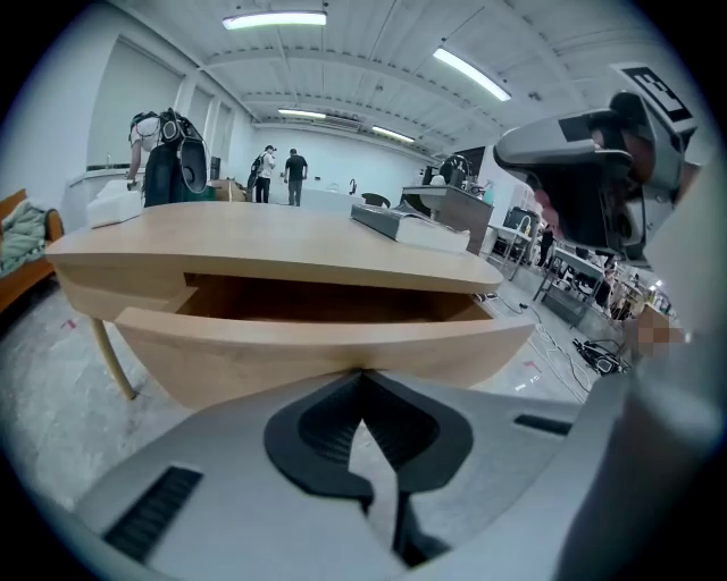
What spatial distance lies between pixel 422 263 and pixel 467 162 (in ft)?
4.96

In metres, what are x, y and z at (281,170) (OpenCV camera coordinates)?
(-2.411, -3.492, 4.310)

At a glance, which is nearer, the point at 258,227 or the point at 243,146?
the point at 258,227

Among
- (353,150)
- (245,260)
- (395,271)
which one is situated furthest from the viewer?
(353,150)

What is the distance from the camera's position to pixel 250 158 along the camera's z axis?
12.578 feet

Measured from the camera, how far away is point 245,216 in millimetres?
257

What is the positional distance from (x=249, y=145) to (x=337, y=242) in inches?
237.50

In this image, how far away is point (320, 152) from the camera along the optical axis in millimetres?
4254

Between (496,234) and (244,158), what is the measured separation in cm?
626.9

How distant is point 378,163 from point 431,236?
578.5 cm

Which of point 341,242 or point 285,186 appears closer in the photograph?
point 341,242

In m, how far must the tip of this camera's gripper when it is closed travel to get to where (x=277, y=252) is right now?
0.11

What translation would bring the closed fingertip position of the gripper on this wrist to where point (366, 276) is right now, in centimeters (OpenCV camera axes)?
(-0.4, -6.1, 2.7)

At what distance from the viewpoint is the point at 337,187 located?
15.975 feet

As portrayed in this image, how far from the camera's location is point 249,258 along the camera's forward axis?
4.31 inches

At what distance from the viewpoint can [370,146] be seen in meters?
4.36

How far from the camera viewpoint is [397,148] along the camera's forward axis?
4394 millimetres

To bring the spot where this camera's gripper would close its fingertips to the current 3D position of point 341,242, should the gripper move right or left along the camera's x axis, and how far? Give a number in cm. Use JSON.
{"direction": "left", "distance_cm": 3.1}

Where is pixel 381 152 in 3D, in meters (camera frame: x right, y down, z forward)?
(0.617, -4.146, 4.487)

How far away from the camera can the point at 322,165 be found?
445.3cm

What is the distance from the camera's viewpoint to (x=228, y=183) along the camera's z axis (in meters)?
2.54

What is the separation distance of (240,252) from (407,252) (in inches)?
7.21

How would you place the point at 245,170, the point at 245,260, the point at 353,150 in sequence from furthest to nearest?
the point at 353,150 → the point at 245,170 → the point at 245,260

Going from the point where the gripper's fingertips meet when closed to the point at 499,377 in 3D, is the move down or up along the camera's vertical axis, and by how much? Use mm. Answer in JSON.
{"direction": "down", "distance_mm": 371}

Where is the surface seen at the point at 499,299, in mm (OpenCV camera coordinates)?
(1395, 130, 1453)

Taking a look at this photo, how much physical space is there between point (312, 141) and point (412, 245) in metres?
5.83

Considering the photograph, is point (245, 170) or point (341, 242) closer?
point (341, 242)
